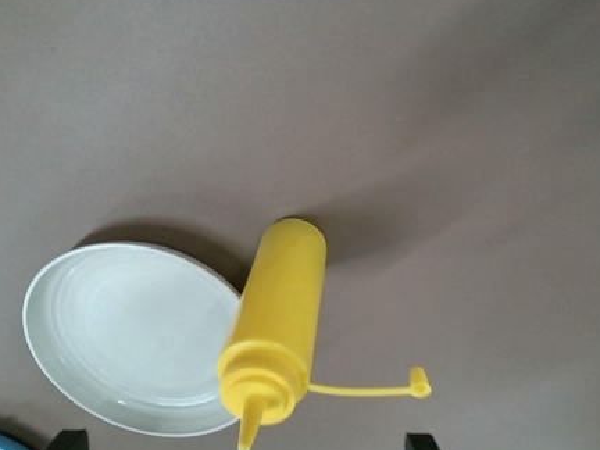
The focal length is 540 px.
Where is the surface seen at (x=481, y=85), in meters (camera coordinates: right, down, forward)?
(0.106, -0.082, 0.321)

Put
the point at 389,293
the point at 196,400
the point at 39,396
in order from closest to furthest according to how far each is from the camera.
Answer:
the point at 389,293 → the point at 196,400 → the point at 39,396

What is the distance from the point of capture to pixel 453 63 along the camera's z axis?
12.49 inches

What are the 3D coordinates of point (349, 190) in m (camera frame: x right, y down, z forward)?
(0.033, -0.022, 0.362)

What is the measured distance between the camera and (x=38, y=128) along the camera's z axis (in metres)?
0.364

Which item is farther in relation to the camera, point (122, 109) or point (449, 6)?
point (122, 109)

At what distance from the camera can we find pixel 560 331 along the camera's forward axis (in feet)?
1.309

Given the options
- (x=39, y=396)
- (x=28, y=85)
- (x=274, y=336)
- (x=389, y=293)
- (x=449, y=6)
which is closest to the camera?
(x=274, y=336)

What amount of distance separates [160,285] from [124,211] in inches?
2.45

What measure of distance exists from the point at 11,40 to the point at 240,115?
15.1 centimetres

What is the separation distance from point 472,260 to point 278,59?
0.189 meters

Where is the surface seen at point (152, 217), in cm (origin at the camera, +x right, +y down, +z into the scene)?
(-10.7, -0.5, 38.8)

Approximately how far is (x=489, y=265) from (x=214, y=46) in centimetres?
23.5

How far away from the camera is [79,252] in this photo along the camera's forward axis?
1.231 ft

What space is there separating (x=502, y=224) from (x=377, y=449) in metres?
0.245

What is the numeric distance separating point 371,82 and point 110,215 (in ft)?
0.683

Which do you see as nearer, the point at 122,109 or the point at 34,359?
the point at 122,109

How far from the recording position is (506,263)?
37.5 cm

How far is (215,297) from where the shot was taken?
0.403 meters

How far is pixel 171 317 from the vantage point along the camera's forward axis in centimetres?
42.2

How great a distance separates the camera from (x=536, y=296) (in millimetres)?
386

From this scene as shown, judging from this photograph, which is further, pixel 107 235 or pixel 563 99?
pixel 107 235

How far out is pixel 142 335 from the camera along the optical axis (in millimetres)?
435
